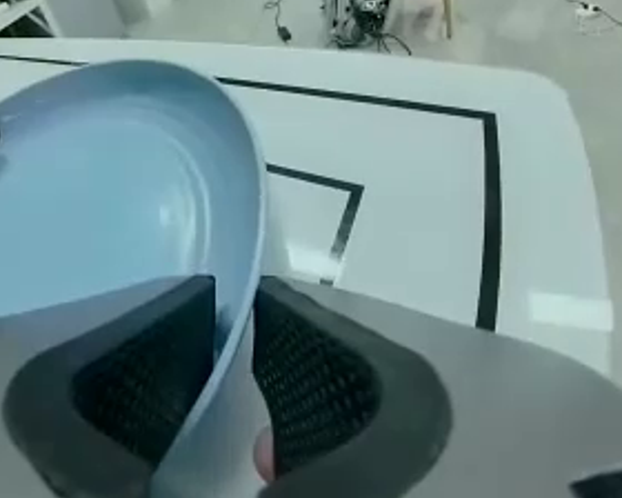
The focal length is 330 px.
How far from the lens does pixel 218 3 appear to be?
1982 mm

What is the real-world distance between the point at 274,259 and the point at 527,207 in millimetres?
111

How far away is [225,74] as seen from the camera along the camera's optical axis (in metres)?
0.21

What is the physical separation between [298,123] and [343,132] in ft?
0.09

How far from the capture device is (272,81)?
7.94 inches

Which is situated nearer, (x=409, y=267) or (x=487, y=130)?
(x=409, y=267)

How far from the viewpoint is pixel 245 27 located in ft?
5.68

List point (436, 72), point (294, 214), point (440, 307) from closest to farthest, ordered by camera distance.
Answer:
point (440, 307), point (294, 214), point (436, 72)

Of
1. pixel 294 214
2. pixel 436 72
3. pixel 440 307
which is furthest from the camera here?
pixel 436 72

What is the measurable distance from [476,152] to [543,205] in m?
0.04

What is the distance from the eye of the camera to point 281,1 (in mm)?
1867

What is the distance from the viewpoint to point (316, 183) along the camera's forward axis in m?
0.16

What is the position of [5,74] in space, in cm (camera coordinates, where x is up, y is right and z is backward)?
(18.0, -36.8, -26.4)

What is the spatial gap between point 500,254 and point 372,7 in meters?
1.72

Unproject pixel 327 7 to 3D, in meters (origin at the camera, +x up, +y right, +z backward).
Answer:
(1.155, 0.134, -1.390)

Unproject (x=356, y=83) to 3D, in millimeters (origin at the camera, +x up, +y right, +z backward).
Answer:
(98, 32, -193)

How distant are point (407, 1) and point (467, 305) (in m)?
2.25

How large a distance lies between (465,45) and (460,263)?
1.78 metres

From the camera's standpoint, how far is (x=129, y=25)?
2.00 metres

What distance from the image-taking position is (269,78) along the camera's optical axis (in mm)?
204

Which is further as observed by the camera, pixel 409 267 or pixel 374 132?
pixel 374 132

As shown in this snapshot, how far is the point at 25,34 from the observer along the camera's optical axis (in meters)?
1.31
